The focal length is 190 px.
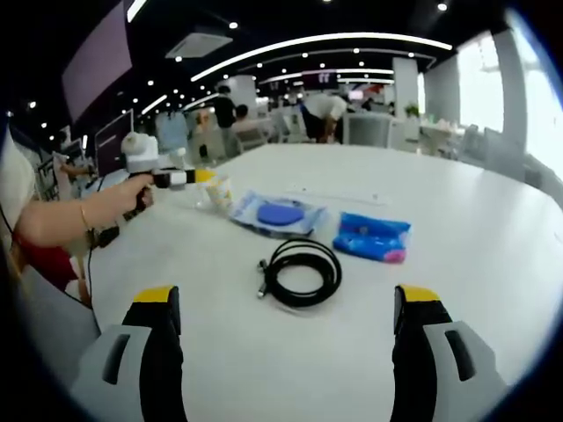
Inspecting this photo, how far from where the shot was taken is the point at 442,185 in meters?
0.443

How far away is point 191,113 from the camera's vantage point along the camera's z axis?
443.6cm

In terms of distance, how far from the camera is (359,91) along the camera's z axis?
441.0cm

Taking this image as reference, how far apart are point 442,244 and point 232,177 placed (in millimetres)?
683

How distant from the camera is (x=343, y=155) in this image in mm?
773

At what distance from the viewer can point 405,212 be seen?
363 millimetres

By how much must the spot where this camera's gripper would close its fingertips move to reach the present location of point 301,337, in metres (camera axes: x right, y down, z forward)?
(0.008, 0.098, 0.053)

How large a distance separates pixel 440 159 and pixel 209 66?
5.395 meters

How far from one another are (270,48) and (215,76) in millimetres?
2251

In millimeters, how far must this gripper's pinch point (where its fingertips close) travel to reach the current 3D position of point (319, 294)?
113

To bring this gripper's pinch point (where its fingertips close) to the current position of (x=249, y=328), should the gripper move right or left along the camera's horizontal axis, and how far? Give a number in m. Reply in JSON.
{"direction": "left", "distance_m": 0.056}

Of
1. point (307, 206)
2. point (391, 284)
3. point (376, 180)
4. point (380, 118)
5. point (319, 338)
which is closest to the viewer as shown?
point (319, 338)

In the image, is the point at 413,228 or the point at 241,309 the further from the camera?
the point at 413,228

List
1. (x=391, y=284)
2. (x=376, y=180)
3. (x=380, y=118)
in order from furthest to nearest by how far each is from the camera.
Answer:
(x=380, y=118), (x=376, y=180), (x=391, y=284)

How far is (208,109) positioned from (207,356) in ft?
18.925

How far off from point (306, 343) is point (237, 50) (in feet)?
16.477

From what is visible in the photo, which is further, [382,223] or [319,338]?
[382,223]

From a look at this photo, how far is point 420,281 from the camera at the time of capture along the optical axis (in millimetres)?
209

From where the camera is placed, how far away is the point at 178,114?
14.487ft

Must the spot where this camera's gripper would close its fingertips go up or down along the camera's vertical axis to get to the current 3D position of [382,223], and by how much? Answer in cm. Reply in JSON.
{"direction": "up", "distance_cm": 2.7}

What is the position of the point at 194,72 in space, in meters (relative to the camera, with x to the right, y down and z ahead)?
(-2.481, -3.718, 3.699)

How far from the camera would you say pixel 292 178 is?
0.602 m

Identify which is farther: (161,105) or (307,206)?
(161,105)

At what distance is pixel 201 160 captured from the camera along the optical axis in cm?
441.4

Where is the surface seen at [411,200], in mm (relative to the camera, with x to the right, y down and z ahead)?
(325, -19, 401)

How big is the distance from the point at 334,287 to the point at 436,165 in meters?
0.769

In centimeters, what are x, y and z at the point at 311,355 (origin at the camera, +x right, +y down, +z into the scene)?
(3.0, 16.6, 15.8)
